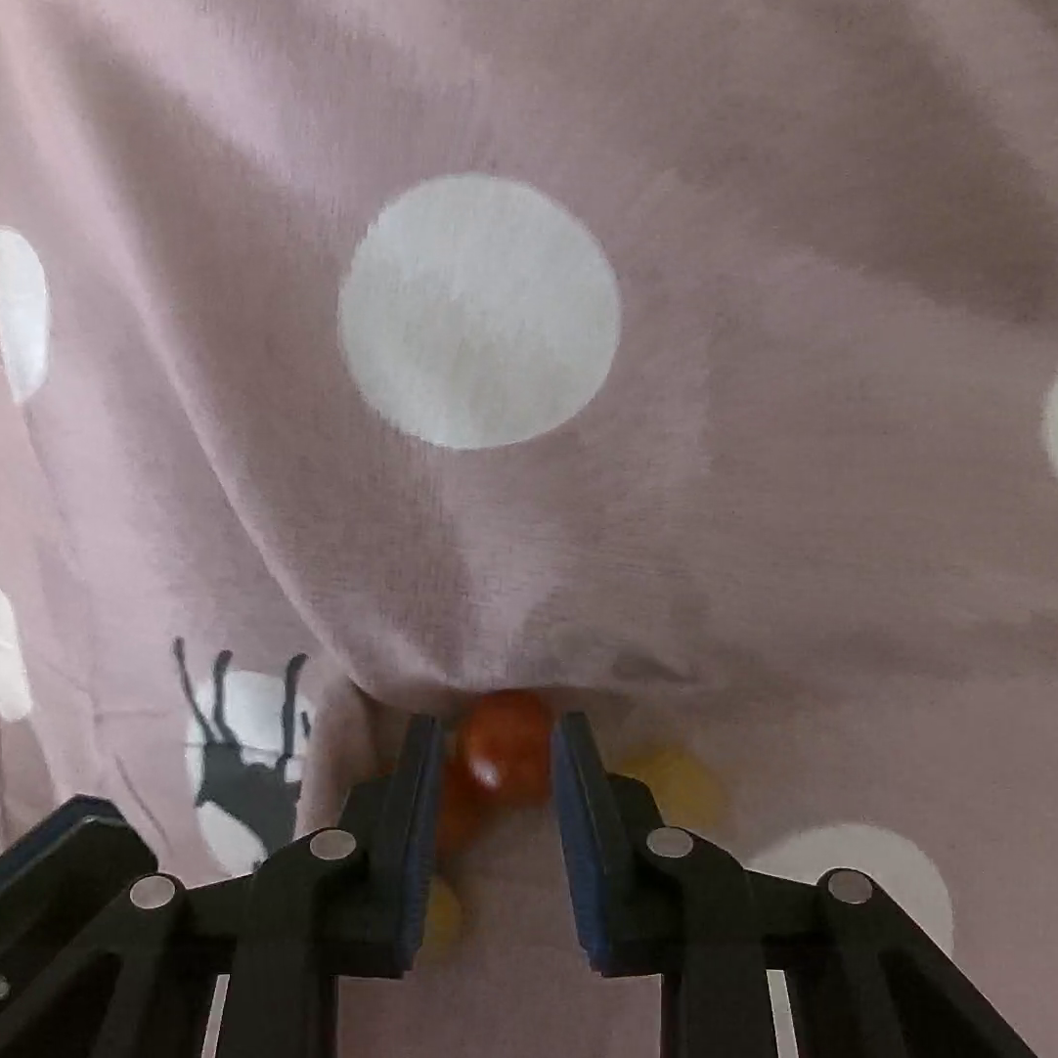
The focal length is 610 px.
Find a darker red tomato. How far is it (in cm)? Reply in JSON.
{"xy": [506, 735], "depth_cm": 13.0}
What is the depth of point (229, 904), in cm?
6.8
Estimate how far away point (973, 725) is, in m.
0.11
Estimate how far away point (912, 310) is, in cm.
12.0
